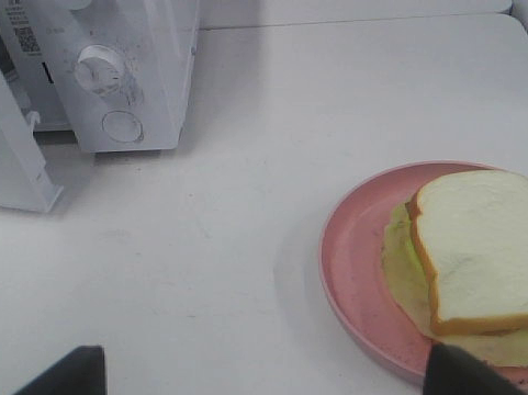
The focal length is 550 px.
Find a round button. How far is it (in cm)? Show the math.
Pixel: (123, 126)
Opposite edges: (102, 126), (142, 126)
Size in the image = 142 - 102 = 40 px
Real size ≈ 3.6 cm
Depth = focal length · real size / size in the image = 550 · 3.6 / 40 = 49.5 cm
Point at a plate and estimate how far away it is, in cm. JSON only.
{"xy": [364, 306], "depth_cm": 40.9}
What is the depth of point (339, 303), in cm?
41.2
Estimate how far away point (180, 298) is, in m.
0.431
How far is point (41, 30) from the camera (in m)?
0.427
